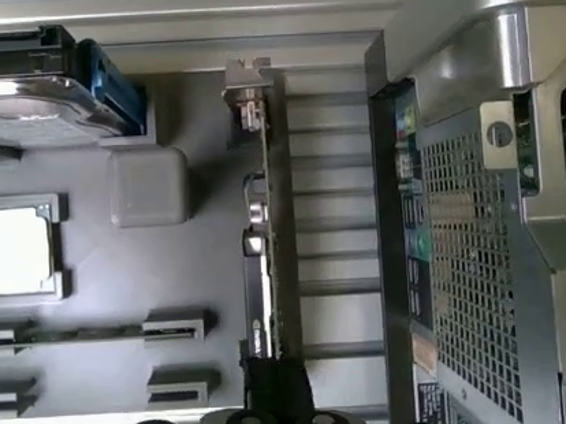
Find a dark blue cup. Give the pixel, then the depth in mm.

I can't spot any dark blue cup.

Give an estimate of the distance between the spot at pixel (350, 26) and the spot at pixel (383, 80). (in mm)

Just about 63 millimetres.

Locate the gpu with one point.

(267, 235)

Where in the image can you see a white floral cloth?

I can't spot any white floral cloth.

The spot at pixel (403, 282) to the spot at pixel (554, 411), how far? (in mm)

~149 millimetres

